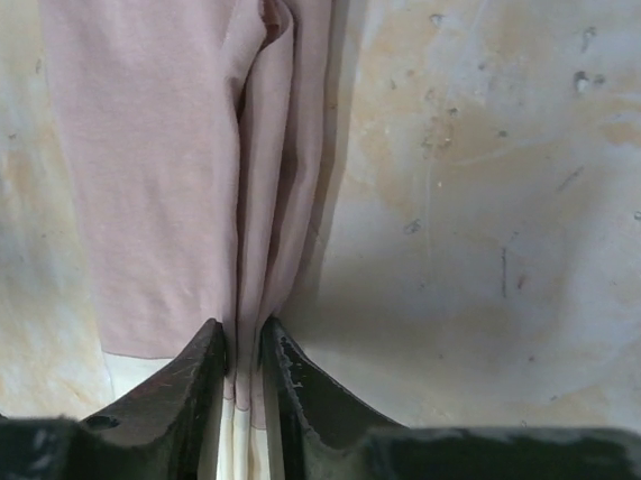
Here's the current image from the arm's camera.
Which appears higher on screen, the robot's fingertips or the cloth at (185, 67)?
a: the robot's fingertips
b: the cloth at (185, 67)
b
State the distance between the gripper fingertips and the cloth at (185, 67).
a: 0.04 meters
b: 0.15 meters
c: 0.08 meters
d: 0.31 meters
c
